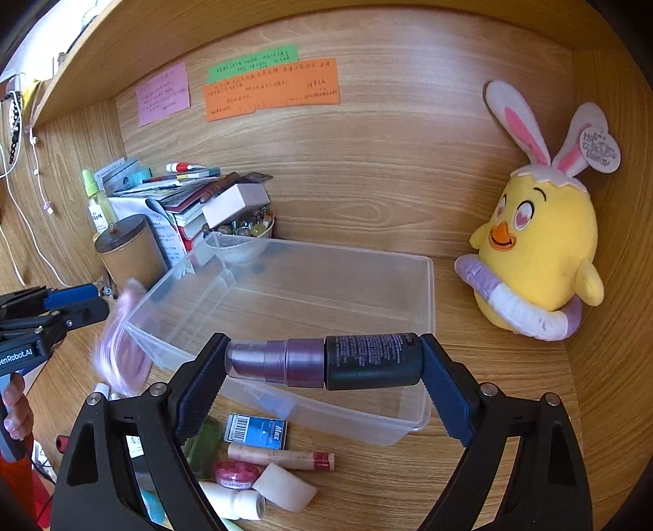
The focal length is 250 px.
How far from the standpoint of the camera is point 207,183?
12.98 inches

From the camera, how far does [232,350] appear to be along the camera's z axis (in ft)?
0.33

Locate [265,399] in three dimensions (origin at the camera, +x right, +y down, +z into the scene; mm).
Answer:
(-37, 84, 148)

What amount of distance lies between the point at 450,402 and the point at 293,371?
62 mm

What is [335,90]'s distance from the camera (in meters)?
0.25

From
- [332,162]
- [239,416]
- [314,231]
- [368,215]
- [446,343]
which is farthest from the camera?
[314,231]

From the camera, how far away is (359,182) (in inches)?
12.65

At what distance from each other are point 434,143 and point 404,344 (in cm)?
26.5

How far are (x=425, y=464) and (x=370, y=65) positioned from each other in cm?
40.1

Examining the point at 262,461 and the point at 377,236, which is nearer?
the point at 262,461

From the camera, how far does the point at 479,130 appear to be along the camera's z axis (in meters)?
0.23

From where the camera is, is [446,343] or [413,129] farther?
[413,129]

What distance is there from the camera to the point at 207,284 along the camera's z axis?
0.29m

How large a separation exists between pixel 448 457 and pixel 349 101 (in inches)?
15.01

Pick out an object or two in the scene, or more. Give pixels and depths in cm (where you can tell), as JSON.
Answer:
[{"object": "yellow plush chick", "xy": [535, 253], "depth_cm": 15.9}, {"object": "blue box", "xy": [257, 433], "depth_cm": 17.0}, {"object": "rope bag", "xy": [121, 347]}, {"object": "purple cap", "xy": [305, 363], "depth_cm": 9.6}, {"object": "bin", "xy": [429, 327], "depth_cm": 16.6}]

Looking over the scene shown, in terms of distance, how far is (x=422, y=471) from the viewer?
13.7cm

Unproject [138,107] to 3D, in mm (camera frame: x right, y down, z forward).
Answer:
(-356, -318, 311)

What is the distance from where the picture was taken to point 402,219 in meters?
0.33
